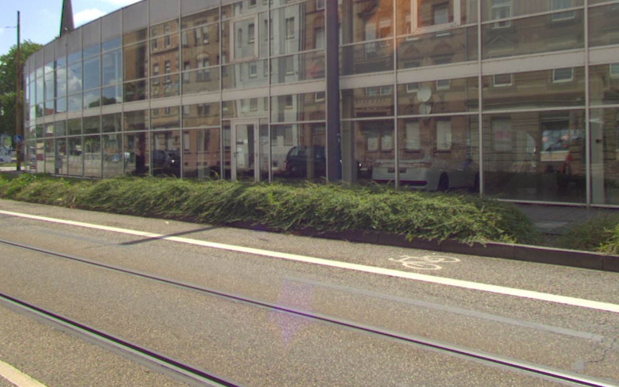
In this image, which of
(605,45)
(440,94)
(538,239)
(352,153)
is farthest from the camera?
(352,153)

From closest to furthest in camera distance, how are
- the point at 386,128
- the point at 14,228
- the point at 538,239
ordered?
the point at 538,239
the point at 14,228
the point at 386,128

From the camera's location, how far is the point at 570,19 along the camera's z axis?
1119 cm

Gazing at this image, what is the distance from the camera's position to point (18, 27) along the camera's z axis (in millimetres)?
41137

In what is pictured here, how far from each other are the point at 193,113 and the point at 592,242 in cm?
1575

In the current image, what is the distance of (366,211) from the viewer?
8.73 metres

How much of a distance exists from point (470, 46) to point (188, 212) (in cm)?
734

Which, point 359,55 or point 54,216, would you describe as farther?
point 359,55

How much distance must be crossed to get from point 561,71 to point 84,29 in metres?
20.4

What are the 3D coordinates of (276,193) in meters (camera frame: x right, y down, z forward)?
(-0.65, -0.01, 10.30)

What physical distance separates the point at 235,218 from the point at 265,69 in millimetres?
7234

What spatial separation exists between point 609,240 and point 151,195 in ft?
29.6

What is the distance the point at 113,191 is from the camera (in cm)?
1340

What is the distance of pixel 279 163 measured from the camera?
96.8 feet

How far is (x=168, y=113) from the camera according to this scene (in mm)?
21410

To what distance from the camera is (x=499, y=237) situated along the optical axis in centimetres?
773

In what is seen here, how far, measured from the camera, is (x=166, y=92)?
20565 mm

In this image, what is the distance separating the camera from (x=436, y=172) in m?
14.2

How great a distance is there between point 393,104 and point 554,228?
7.15 metres

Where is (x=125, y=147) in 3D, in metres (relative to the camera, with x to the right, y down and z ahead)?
(-7.56, -1.83, 21.73)

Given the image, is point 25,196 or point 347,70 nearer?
point 347,70

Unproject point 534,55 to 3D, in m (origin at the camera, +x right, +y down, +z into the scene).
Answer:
(4.78, -2.87, 11.61)
